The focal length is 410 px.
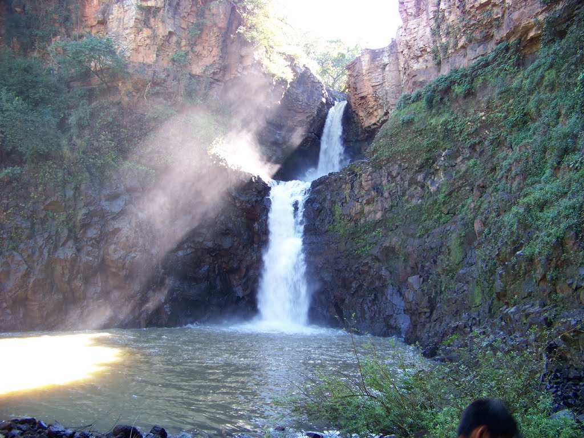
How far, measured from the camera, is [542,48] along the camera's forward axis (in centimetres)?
1373

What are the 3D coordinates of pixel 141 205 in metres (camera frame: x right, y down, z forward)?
(-7.02, -0.65, 19.33)

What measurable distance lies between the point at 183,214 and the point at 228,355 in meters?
9.77

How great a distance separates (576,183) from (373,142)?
38.3ft

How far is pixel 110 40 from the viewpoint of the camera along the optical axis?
2136cm

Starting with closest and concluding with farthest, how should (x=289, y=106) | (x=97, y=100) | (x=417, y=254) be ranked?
1. (x=417, y=254)
2. (x=97, y=100)
3. (x=289, y=106)

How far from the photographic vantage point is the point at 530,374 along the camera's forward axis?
5590 mm

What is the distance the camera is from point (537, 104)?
13.2 metres

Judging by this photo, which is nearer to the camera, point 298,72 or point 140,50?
point 140,50

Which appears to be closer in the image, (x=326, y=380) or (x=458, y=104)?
(x=326, y=380)

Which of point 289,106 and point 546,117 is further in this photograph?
point 289,106

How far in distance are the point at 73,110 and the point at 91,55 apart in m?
2.99

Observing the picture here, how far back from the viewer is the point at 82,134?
20203 millimetres

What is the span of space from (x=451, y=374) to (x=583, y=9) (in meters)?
11.9

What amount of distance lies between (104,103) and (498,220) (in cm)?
1983

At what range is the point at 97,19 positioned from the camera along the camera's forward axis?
23688 millimetres

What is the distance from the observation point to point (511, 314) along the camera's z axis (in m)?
9.98

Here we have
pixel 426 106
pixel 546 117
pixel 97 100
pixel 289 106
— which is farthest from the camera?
pixel 289 106

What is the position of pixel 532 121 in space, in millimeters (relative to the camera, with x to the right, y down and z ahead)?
(7767, -3142, 13375)

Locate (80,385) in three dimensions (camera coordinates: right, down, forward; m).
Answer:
(-4.40, 3.46, 8.62)

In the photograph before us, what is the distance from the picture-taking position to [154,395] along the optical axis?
8.24m

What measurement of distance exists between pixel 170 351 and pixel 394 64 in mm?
19586

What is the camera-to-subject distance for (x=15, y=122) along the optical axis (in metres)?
17.9
